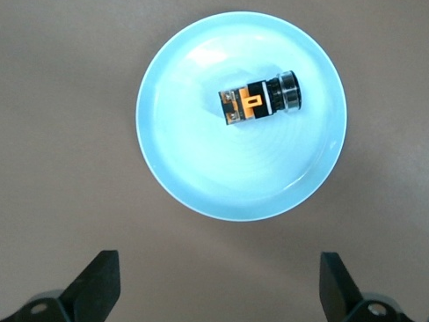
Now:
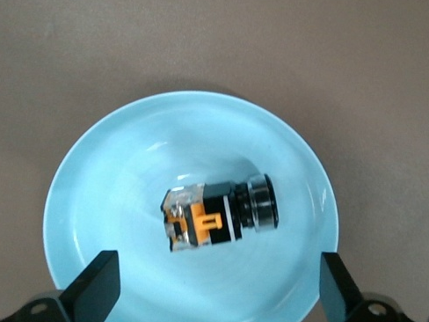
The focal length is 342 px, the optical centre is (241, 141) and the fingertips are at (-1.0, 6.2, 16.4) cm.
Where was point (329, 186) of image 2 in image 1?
[338, 79]
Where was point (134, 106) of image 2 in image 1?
[193, 26]
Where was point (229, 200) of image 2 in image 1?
[266, 84]
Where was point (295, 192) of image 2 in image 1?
[313, 87]
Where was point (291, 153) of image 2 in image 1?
[309, 58]
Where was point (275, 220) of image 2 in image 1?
[299, 102]
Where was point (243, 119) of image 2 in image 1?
[272, 33]
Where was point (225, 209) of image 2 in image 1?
[263, 91]
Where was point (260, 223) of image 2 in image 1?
[289, 105]
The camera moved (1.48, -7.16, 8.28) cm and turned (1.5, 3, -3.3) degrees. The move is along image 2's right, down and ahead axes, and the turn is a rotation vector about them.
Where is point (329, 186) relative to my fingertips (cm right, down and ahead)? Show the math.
Match in image 1: (338, 79)
Lens distortion: small
Corrected for the turn = (338, 79) rotated by (-1.5, -3, 3.3) degrees = (322, 94)
Shift in y = 94 - 186 = -92 px
Pixels from centre = 94 - 141 = -47 px
Depth = (focal length * move down - pixels from centre * move ahead) / shift = (342 * (-7.16) - (-47) * 8.28) / (-92) = (-2448.72 - (-389.16)) / (-92) = -2059.56 / (-92) = 22.4 cm
Right of the camera = (x - centre x) * depth / focal length = (329 - 241) * 22.4 / 342 = 5.8 cm
Down from the camera = (y - centre y) * depth / focal length = (186 - 141) * 22.4 / 342 = 2.9 cm
From the fingertips = (right, down, depth) - fingertips = (5.8, 2.9, 22.4) - (-1.0, 6.2, 16.4) = (6.8, -3.3, 6.0) cm
If I closed now, would that point be between the fingertips? no
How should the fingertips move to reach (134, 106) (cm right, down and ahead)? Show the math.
Match in image 1: (193, 26)
Lens distortion: small
Corrected for the turn = (193, 26) rotated by (-1.5, -3, 3.3) degrees = (182, 32)
Shift in y = 32 - 106 = -74 px
Pixels from centre = 32 - 141 = -109 px
Depth = (focal length * move down - pixels from centre * move ahead) / shift = (342 * (-7.16) - (-109) * 8.28) / (-74) = (-2448.72 - (-902.52)) / (-74) = -1546.2 / (-74) = 20.9 cm
Right of the camera = (x - centre x) * depth / focal length = (134 - 241) * 20.9 / 342 = -6.5 cm
Down from the camera = (y - centre y) * depth / focal length = (106 - 141) * 20.9 / 342 = -2.1 cm
From the fingertips = (right, down, depth) - fingertips = (-6.5, -2.1, 20.9) - (-1.0, 6.2, 16.4) = (-5.5, -8.3, 4.5) cm
If I closed now, would that point be between the fingertips? no
